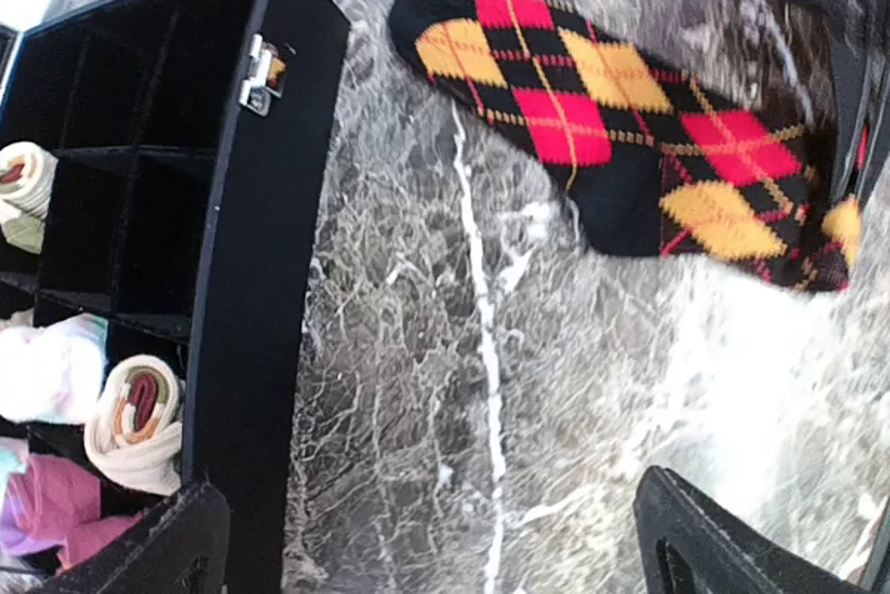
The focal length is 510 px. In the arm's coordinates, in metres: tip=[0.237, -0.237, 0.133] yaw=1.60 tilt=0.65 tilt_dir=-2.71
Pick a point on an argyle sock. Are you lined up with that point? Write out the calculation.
Argyle sock: pixel (673, 171)
Spot straight below the gripper: (513, 412)
Gap right in the picture ≈ 0.075 m
Gap up in the picture ≈ 0.100 m
Picture right, in the arm's axes = (cos(yaw), sin(yaw)) = (cos(1.60), sin(1.60)) = (-0.029, 1.000)
Picture up, in the arm's axes = (-sin(yaw), cos(yaw)) = (-1.000, -0.029)
Move = gap right × picture right + gap up × picture up = 0.075 × (-0.029, 1.000) + 0.100 × (-1.000, -0.029) = (-0.102, 0.072) m
Goal = tip + move = (0.237, -0.237) + (-0.102, 0.072) = (0.135, -0.165) m
Length of the move = √((-0.102)² + 0.072²) = 0.125 m
Lined up (within 0.02 m)? 0.125 ≥ 0.02, so no
